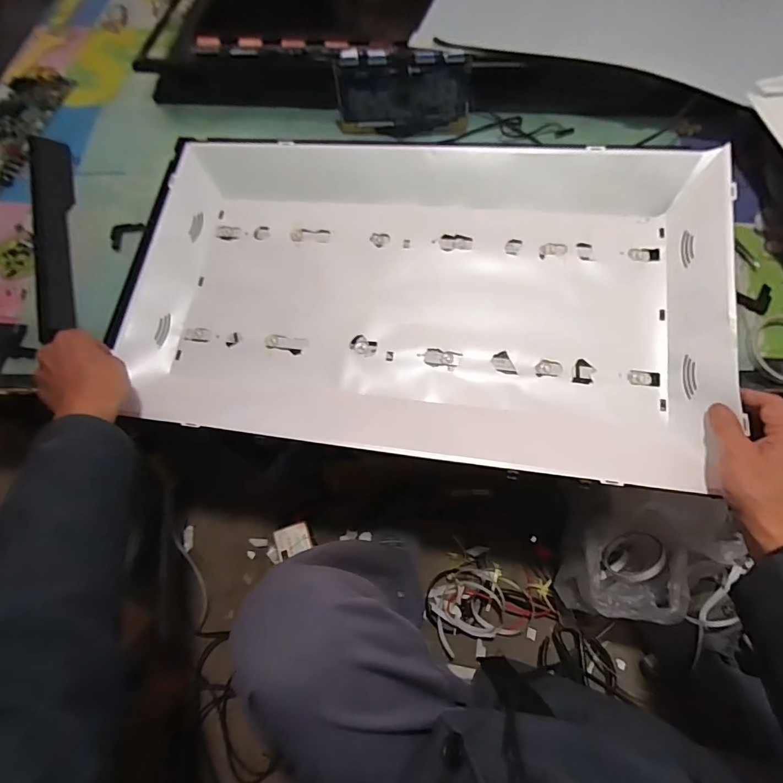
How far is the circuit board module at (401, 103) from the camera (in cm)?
65.9
